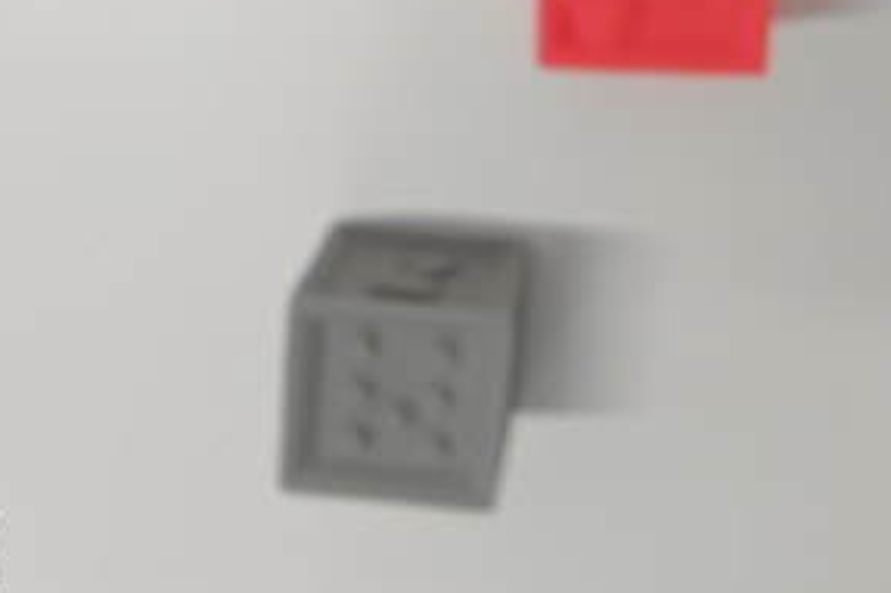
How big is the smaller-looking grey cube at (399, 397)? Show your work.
Real size ≈ 7.5 cm
Opposite edges: (390, 495), (417, 226)
Apparent size = √((417 - 390)² + (495 - 226)²) = 270 px
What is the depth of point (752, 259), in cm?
43.3
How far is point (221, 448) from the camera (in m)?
0.45
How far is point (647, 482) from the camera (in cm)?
45.2
